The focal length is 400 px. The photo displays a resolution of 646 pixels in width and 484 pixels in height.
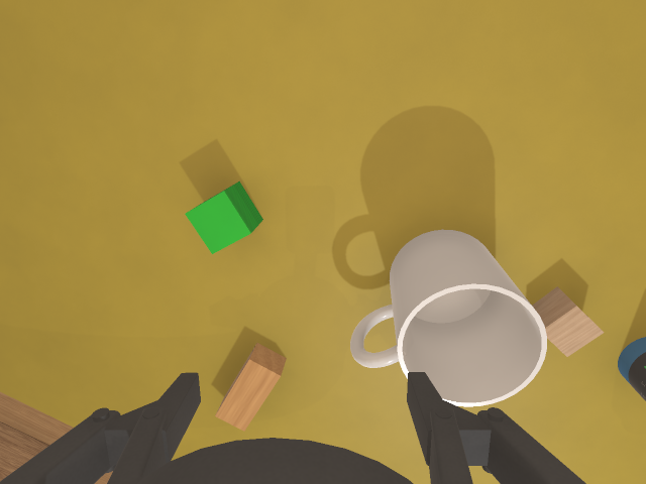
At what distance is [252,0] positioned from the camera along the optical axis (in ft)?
0.892

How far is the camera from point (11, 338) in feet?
1.304

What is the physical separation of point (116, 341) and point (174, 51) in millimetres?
271

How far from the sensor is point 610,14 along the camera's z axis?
25.2 centimetres

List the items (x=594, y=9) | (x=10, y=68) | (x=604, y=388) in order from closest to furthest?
(x=594, y=9) → (x=10, y=68) → (x=604, y=388)

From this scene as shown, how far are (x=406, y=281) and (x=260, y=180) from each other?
138 millimetres

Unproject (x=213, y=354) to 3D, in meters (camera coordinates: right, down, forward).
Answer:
(-0.105, 0.107, 0.377)

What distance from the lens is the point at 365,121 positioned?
0.953 feet

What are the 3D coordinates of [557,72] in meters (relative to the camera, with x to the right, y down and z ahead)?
(0.158, -0.115, 0.266)

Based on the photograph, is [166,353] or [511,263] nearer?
[511,263]

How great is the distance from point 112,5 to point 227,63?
90 millimetres

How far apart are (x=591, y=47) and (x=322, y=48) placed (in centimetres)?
17.8

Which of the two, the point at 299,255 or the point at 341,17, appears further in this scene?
the point at 299,255

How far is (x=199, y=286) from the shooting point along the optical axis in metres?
0.353

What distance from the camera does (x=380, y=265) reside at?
1.075 feet

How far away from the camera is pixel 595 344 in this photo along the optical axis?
1.085 feet

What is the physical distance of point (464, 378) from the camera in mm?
268
